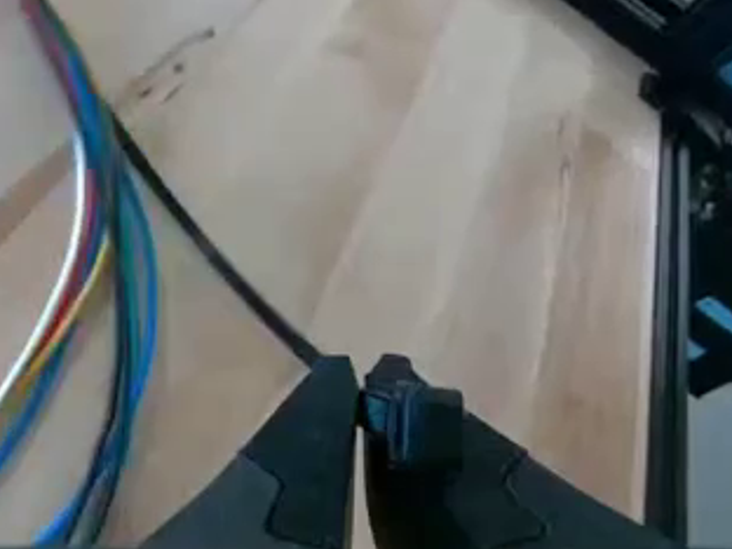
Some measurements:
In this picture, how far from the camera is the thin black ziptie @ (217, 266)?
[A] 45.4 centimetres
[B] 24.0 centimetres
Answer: [B] 24.0 centimetres
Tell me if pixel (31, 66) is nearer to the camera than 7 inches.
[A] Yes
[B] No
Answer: [B] No
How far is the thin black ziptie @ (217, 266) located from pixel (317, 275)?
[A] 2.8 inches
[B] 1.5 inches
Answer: [B] 1.5 inches
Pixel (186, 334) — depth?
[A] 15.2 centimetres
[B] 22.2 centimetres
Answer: [B] 22.2 centimetres
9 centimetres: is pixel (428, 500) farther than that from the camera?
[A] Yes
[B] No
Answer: [B] No
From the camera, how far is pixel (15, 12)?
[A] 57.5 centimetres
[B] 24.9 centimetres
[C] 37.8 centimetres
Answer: [B] 24.9 centimetres
